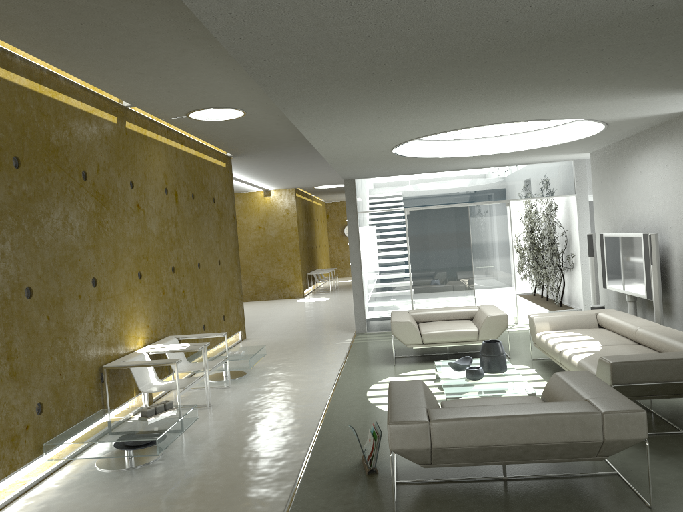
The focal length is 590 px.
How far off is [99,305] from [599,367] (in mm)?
4467

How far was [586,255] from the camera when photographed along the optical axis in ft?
32.8

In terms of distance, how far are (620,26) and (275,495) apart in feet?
11.6

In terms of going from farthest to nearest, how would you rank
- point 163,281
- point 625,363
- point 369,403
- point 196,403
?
point 163,281, point 196,403, point 369,403, point 625,363

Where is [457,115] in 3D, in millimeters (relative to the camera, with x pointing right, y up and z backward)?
(1047, 1263, -5323)

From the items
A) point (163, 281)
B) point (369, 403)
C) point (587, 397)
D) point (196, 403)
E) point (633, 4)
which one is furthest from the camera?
point (163, 281)

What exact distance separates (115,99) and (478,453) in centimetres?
508

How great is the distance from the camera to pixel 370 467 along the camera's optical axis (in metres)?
4.19

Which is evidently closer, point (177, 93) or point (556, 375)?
point (556, 375)

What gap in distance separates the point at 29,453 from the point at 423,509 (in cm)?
294

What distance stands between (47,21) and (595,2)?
344cm

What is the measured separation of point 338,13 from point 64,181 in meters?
3.47

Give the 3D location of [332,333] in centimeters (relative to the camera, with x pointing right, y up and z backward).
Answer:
(-16, -139, -1057)

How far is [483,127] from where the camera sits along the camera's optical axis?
25.2 feet

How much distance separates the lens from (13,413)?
4.26 meters

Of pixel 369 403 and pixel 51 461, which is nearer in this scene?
pixel 51 461

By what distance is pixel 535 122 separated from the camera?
759 centimetres

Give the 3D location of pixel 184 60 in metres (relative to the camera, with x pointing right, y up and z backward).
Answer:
(-1.34, 1.67, -5.05)

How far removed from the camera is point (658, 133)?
6.79 metres

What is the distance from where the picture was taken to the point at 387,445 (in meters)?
4.73

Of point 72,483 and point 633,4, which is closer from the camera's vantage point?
point 633,4

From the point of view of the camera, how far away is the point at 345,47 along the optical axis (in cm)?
318

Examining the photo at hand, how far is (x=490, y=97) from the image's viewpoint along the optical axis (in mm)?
4689
